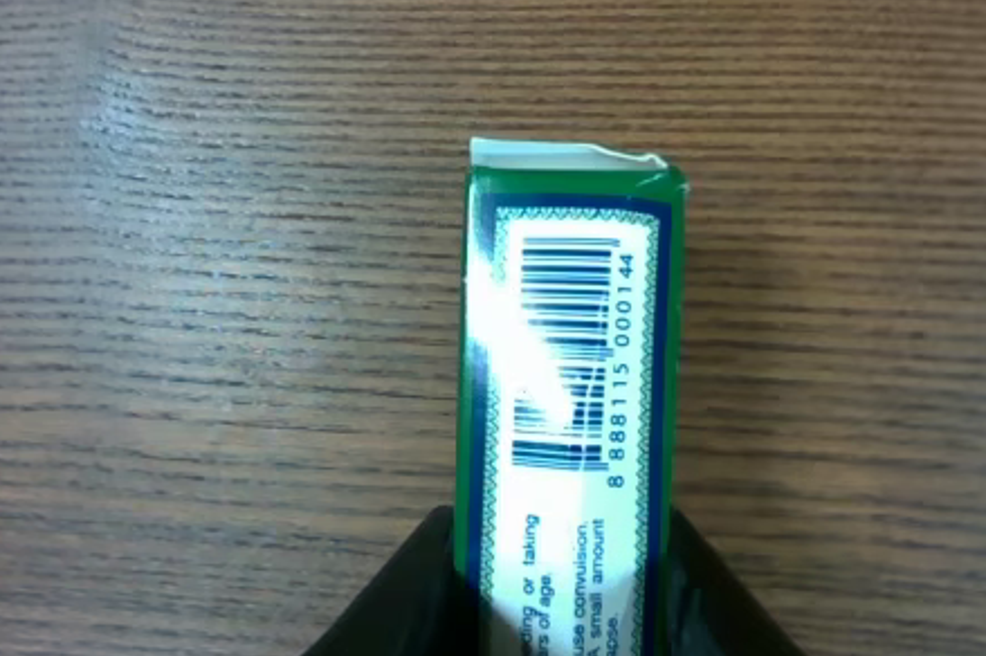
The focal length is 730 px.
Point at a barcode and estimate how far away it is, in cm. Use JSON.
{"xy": [567, 263], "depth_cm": 7.4}
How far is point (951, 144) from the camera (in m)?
0.111
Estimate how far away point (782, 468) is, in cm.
10.8
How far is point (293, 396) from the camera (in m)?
0.114
